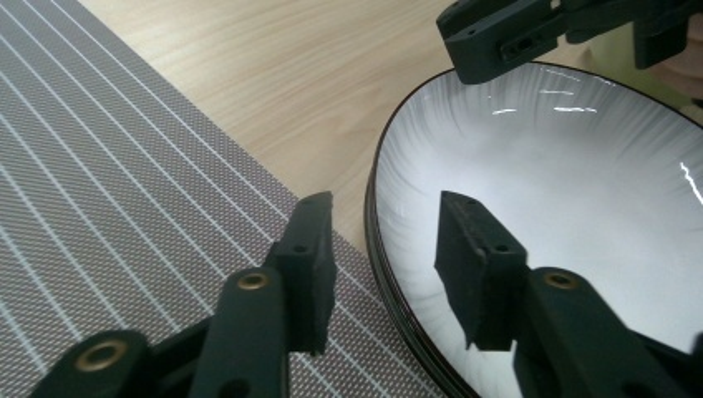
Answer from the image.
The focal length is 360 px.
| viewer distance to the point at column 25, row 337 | 13.1 centimetres. |
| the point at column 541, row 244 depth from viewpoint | 18.1 centimetres. |
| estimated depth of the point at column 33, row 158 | 17.2 centimetres. |
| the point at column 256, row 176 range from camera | 18.4 centimetres. |
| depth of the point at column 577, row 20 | 13.2 centimetres. |
